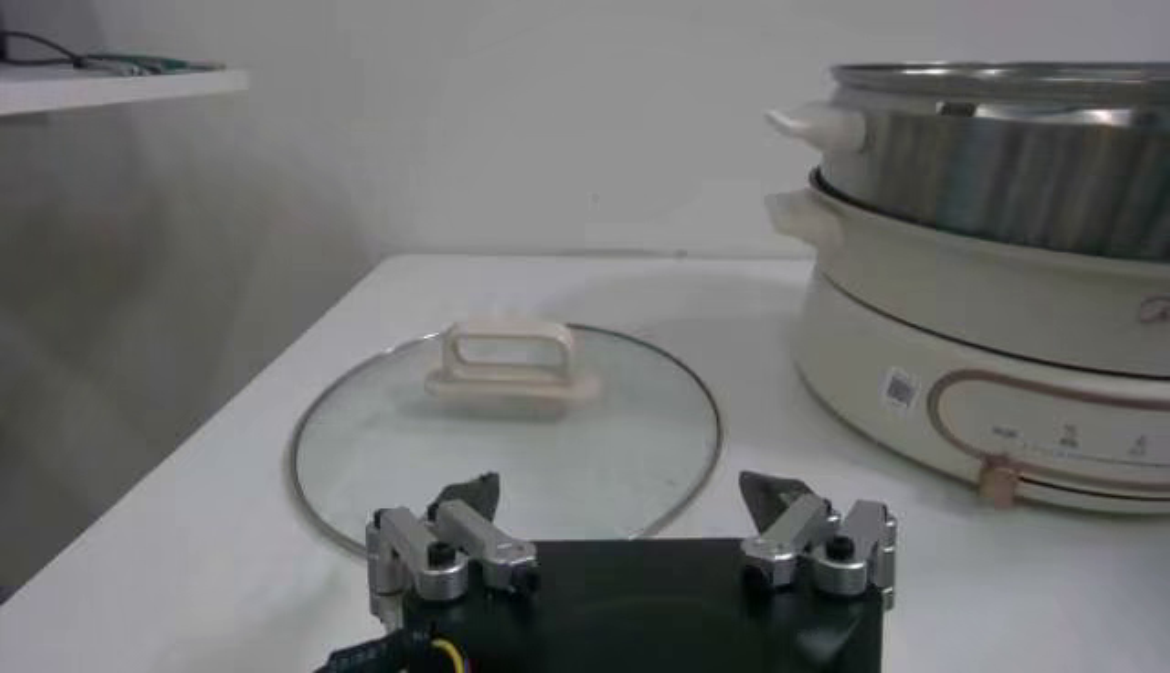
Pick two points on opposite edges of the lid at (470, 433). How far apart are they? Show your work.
True size ≈ 28.3 cm
Opposite edges: (292, 443), (719, 421)
Size in the image = √((719 − 292)² + (443 − 421)²) = 428 px
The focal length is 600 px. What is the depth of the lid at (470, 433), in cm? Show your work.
Depth = focal length × true size / size in the image = 600 × 28.3 / 428 = 39.7 cm
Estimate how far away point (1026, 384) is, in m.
0.301
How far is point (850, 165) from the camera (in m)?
0.352
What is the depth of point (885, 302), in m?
0.347
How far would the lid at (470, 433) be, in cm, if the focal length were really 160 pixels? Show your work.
Depth = focal length × true size / size in the image = 160 × 28.3 / 428 = 10.6 cm
